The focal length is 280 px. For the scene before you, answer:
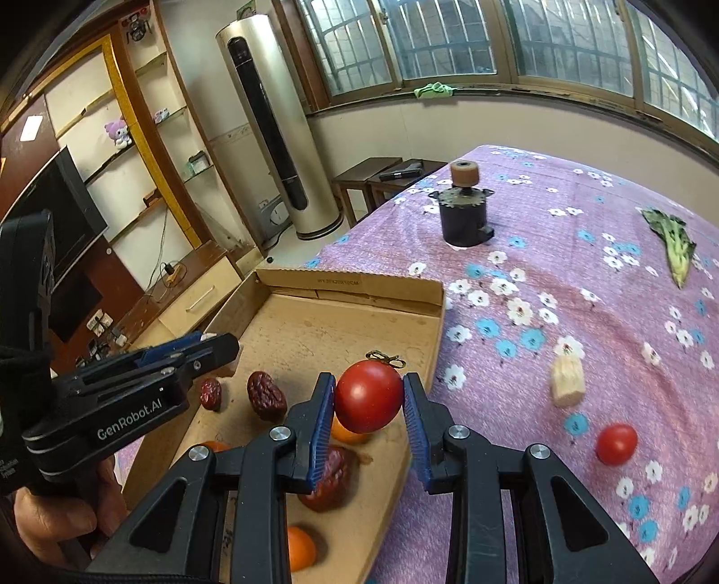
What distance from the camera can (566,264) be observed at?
9.56 inches

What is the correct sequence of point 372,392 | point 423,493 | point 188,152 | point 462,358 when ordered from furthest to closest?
point 188,152 > point 462,358 > point 423,493 > point 372,392

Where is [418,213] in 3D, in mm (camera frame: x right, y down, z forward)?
(72, -134, 364)

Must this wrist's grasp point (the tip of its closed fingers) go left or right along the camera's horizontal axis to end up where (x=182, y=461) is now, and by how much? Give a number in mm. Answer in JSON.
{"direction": "left", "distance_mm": 52}

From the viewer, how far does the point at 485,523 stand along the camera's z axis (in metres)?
0.041

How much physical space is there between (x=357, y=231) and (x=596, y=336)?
0.310 metres

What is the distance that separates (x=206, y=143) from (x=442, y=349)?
6.155 feet

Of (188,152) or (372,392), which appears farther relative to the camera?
(188,152)

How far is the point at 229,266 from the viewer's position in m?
1.527

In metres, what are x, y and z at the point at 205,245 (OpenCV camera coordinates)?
(-1.121, -0.446, 1.662)

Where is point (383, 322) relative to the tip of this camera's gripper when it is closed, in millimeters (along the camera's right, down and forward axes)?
(14, -25, 119)

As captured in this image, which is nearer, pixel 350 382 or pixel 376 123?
pixel 350 382

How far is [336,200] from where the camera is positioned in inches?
82.77

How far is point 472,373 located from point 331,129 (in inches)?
75.43

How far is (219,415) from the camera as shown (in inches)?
8.25

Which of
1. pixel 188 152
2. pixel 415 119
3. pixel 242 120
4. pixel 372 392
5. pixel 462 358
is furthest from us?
pixel 242 120

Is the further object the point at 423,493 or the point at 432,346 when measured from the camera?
the point at 432,346

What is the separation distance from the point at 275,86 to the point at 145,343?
1.731 meters

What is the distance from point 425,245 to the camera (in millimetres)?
314

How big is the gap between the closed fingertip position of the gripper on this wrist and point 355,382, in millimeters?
25

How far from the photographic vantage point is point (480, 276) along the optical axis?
0.826ft

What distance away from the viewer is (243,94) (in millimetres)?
1212

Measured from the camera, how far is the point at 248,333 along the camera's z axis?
0.272m

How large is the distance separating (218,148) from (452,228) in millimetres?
1921

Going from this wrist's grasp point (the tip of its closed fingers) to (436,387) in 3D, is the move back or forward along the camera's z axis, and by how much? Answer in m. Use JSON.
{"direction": "forward", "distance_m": 0.070}

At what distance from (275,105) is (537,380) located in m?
1.845

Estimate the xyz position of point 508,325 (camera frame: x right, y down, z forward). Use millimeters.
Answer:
(121, 14, 216)
